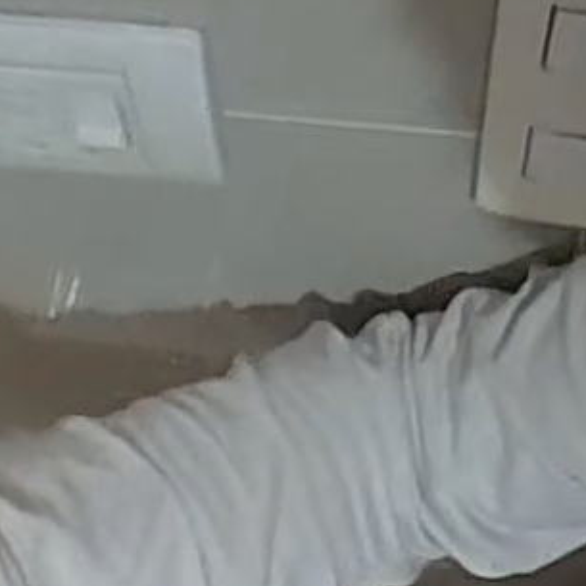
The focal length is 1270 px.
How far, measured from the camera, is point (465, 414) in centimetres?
38.0

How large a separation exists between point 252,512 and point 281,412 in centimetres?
3.7

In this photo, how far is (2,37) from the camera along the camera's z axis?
1.169ft

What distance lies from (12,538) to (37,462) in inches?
1.11

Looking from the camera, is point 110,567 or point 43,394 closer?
point 110,567

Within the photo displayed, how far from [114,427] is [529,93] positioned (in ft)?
0.497

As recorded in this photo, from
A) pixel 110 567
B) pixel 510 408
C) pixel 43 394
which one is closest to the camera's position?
pixel 110 567

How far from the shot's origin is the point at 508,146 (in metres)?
0.353

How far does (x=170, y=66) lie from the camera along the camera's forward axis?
35.4 centimetres

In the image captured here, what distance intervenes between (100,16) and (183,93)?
3.1cm

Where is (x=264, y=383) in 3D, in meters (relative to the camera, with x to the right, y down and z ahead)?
(-0.009, 0.028, 0.394)

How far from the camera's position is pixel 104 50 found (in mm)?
353

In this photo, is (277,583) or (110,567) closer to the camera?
(110,567)

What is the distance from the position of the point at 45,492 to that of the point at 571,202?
17.0 cm

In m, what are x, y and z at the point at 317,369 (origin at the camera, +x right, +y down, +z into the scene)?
(0.008, 0.024, 0.403)

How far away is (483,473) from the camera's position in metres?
0.381

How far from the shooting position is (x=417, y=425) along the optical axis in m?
0.387

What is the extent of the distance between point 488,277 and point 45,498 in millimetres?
174

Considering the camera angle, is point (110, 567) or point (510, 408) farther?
point (510, 408)

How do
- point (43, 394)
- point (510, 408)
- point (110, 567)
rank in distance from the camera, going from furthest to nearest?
point (43, 394)
point (510, 408)
point (110, 567)

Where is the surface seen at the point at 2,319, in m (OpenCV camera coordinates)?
(-0.118, 0.011, 0.525)

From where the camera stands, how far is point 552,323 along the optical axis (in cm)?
37.4

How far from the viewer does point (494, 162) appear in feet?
1.181
